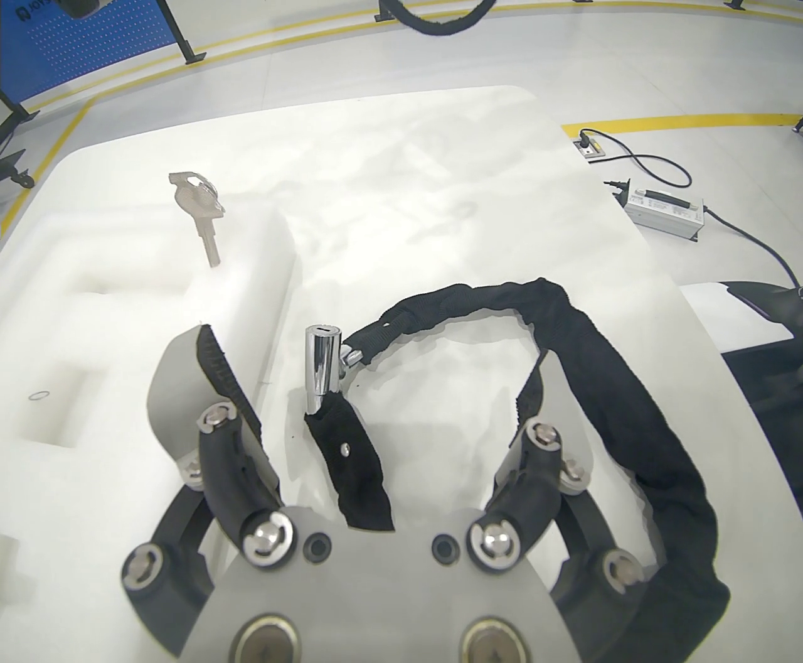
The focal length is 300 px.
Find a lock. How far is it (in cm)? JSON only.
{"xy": [322, 361], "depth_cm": 15.6}
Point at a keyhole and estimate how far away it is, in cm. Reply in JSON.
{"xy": [322, 329], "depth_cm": 15.7}
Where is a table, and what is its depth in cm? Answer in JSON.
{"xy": [438, 188], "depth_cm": 27.0}
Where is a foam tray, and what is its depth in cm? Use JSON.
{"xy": [74, 264], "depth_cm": 20.5}
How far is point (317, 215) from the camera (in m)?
0.263
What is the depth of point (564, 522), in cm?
7.8
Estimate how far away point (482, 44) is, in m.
1.690
